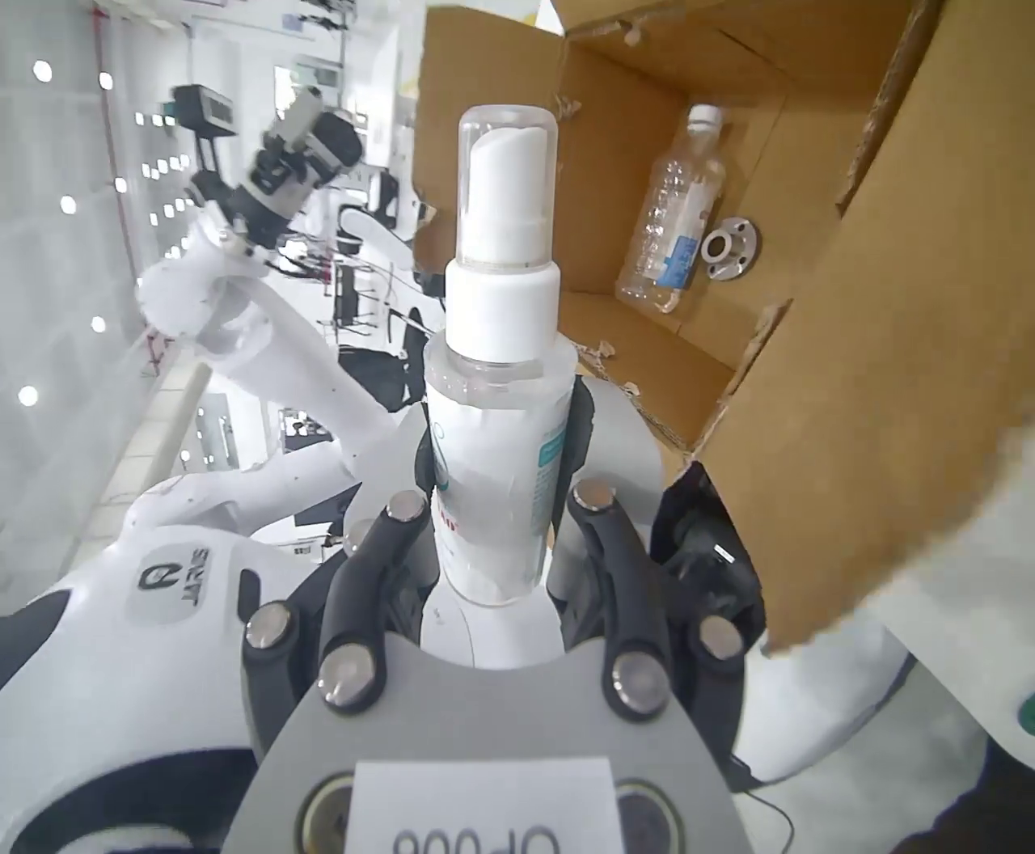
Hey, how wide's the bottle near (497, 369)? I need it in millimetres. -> 40 millimeters.
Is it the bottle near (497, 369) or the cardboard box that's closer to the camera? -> The bottle.
